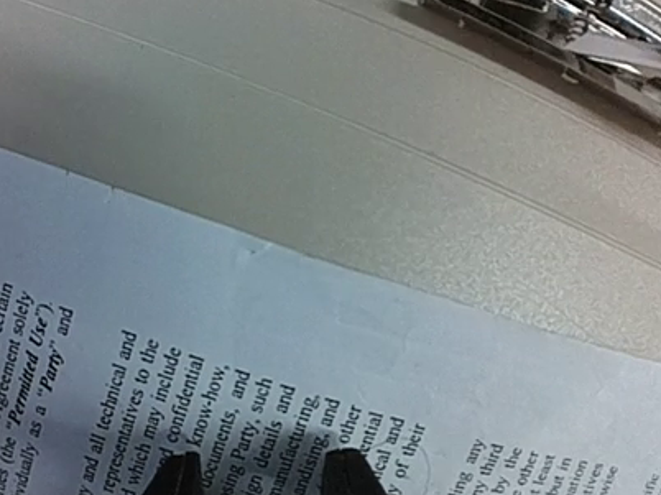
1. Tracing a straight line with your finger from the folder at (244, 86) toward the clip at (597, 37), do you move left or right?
right
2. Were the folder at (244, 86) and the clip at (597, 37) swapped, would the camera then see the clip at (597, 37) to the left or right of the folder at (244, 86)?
left
